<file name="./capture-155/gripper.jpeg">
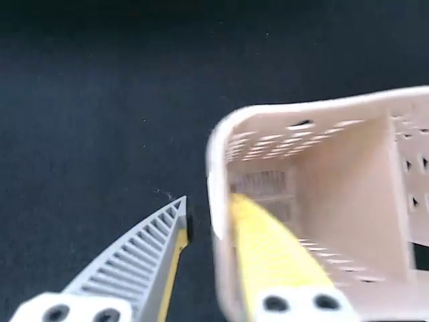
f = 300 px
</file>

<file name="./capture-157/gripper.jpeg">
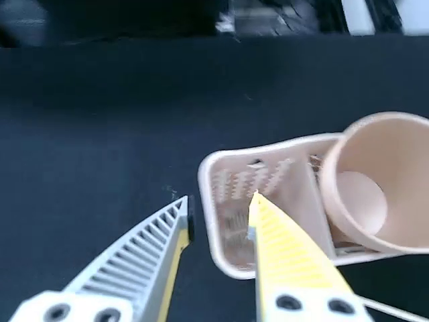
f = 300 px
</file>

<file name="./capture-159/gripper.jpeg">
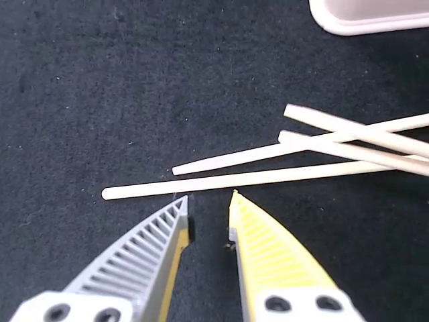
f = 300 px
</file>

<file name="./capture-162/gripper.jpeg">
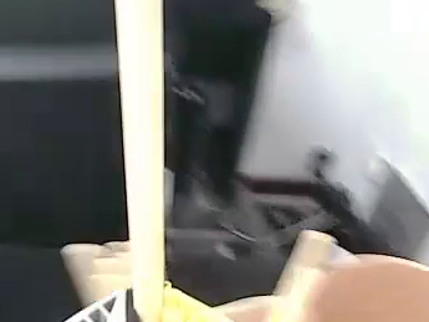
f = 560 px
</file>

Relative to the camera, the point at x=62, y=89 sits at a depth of 48.1 cm.
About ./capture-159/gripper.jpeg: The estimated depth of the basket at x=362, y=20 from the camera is 15.4 cm.
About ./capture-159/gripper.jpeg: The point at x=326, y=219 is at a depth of 14.0 cm.
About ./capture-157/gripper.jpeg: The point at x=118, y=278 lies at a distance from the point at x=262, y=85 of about 35.5 cm.
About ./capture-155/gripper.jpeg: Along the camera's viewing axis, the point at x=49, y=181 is 25.1 cm out.
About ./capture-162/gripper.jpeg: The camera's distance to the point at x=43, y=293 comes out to 44.1 cm.
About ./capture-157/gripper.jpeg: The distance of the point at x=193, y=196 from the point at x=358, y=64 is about 28.1 cm.
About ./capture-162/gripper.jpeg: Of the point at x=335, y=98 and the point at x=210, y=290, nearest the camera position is the point at x=210, y=290.
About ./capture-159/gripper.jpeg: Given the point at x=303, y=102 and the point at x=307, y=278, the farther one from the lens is the point at x=303, y=102.
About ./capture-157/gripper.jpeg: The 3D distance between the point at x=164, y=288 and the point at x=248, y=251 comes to 24.6 cm.
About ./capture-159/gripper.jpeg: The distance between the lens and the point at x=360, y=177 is 14.2 cm.
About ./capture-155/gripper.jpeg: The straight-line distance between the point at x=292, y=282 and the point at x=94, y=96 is 23.3 cm.
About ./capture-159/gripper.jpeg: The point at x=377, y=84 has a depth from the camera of 15.0 cm.
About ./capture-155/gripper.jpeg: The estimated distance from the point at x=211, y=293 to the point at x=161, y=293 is 16.7 cm.
